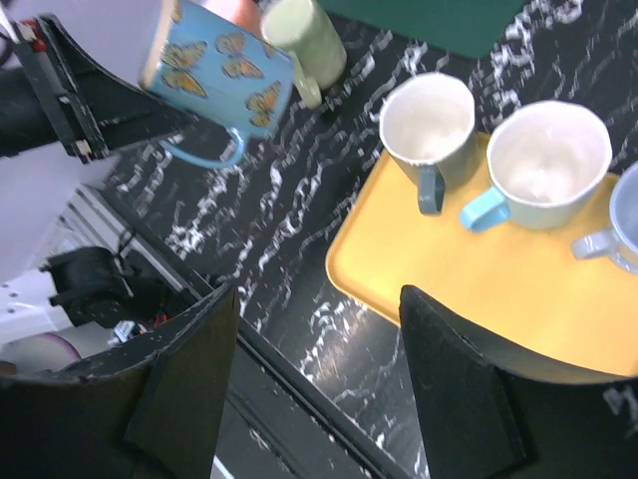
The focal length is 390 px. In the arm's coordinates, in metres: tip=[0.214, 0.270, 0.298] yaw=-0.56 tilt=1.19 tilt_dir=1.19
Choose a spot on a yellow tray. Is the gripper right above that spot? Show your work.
Yellow tray: pixel (510, 278)
Where the gripper would land: (439, 330)
Offset right in the picture ≈ 0.072 m
Offset up in the picture ≈ 0.047 m
Picture right, in the arm's axes = (cos(yaw), sin(yaw)) = (cos(-0.56), sin(-0.56)) = (0.847, -0.531)
Picture up, in the arm's axes = (-sin(yaw), cos(yaw)) = (0.531, 0.847)
Move = offset right * picture right + offset up * picture up = 0.072 * (0.847, -0.531) + 0.047 * (0.531, 0.847) = (0.086, 0.002) m
Target = tip + move = (0.214, 0.270) + (0.086, 0.002) = (0.300, 0.272) m
Distance to move = sqrt(0.086^2 + 0.002^2) = 0.086 m
Lined up (within 0.02 m)? 0.086 >= 0.02, so no
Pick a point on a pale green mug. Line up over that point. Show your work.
Pale green mug: pixel (297, 27)
Where the gripper would land: (439, 330)
Offset right in the picture ≈ -0.114 m
Offset up in the picture ≈ 0.345 m
Picture right, in the arm's axes = (cos(yaw), sin(yaw)) = (cos(-0.56), sin(-0.56)) = (0.847, -0.531)
Picture up, in the arm's axes = (-sin(yaw), cos(yaw)) = (0.531, 0.847)
Move = offset right * picture right + offset up * picture up = -0.114 * (0.847, -0.531) + 0.345 * (0.531, 0.847) = (0.087, 0.353) m
Target = tip + move = (0.214, 0.270) + (0.087, 0.353) = (0.301, 0.623) m
Distance to move = sqrt(0.087^2 + 0.353^2) = 0.364 m
Lined up before the move (within 0.02 m)? 0.364 >= 0.02, so no
